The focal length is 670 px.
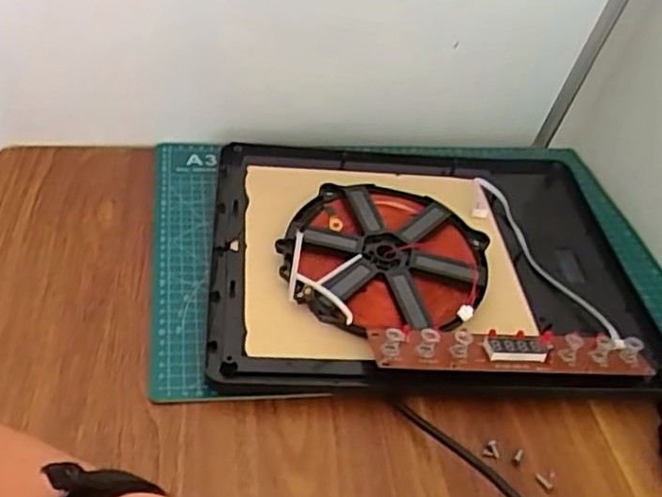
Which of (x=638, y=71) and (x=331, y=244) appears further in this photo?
(x=638, y=71)

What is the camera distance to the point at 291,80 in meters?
0.684

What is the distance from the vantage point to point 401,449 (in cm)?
45.2

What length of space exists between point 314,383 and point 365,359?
0.044m

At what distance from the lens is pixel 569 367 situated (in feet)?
1.605

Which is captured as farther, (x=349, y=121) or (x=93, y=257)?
(x=349, y=121)

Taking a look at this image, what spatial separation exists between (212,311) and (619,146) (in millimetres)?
548

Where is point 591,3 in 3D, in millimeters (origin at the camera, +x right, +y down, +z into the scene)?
(236, -222, 621)

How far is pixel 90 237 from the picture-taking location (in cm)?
54.6

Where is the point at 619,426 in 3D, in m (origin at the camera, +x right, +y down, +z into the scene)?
(0.202, 0.125, 0.482)

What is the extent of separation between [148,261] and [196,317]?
0.263 ft

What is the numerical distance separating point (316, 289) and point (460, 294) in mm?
115

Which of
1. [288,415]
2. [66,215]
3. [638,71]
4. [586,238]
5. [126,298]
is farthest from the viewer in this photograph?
[638,71]

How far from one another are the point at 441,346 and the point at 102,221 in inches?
11.88

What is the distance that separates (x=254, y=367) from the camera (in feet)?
1.505

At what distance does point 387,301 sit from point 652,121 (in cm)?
45.7

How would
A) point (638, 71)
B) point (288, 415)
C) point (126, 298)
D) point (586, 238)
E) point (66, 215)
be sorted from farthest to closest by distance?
point (638, 71) > point (586, 238) > point (66, 215) > point (126, 298) > point (288, 415)

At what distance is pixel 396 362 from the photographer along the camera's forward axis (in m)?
0.458

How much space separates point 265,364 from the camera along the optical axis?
0.461m

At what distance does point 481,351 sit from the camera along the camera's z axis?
47.8 centimetres

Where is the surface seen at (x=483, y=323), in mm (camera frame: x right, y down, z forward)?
(111, 55, 496)

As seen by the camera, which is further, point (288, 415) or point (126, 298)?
point (126, 298)

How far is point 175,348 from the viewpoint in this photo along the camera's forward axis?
47.4 cm
